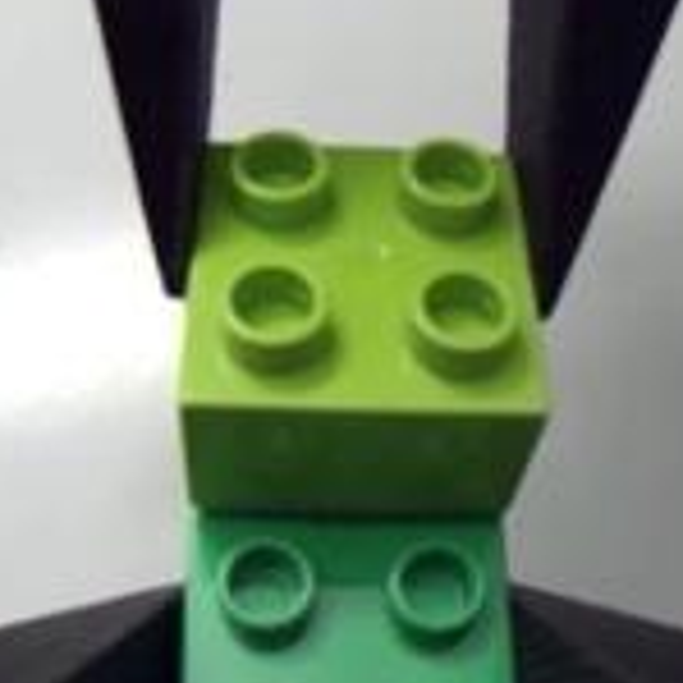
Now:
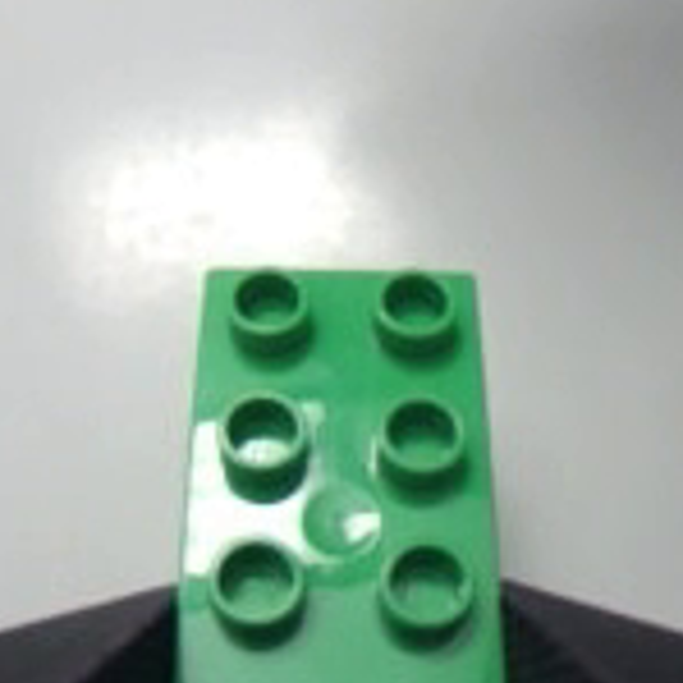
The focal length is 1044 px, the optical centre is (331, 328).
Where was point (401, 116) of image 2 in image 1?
[33, 535]
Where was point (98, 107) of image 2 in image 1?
out of view
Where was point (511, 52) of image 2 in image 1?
[120, 466]
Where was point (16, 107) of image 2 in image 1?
out of view
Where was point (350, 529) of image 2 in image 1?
moved
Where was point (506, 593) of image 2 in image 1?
on the gripper
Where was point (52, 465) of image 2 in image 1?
out of view
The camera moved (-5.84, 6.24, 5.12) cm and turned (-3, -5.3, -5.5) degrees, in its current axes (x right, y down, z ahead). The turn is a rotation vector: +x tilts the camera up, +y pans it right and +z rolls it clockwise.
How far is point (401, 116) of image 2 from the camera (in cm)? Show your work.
In image 1: (33, 535)
Lens distortion: too large to triangulate
Depth by eye: about 17.0 cm
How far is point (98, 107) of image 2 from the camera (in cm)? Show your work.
In image 1: out of view, so can't triangulate
Depth by eye: about 17.2 cm
